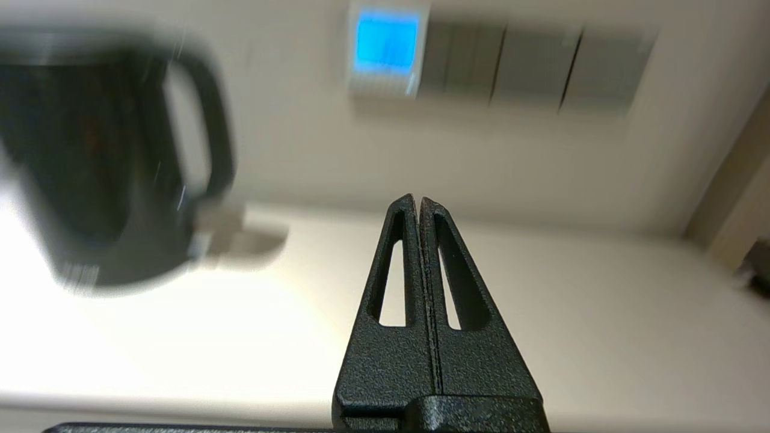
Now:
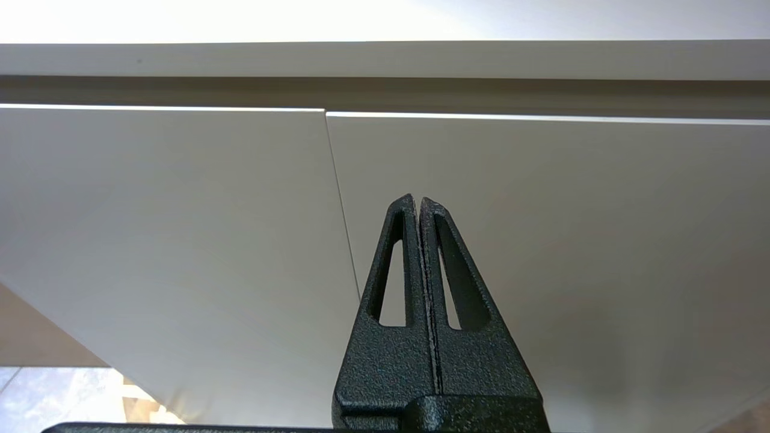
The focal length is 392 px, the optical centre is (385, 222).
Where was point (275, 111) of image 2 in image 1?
out of view
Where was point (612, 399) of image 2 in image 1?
out of view
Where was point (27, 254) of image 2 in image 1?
out of view
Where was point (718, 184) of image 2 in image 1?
out of view
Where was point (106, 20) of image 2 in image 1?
[56, 349]
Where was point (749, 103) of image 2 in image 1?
out of view
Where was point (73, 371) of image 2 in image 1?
out of view
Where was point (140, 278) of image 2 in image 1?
out of view
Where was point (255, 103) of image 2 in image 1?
out of view
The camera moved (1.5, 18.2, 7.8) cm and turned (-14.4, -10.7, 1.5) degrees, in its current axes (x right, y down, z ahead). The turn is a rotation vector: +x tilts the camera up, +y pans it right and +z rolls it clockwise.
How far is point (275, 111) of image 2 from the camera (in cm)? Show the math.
Same point in image 1: out of view, so can't triangulate
Depth by eye ≈ 29.3 cm
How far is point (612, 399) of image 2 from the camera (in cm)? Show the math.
Same point in image 1: out of view, so can't triangulate
Depth by eye ≈ 55.7 cm
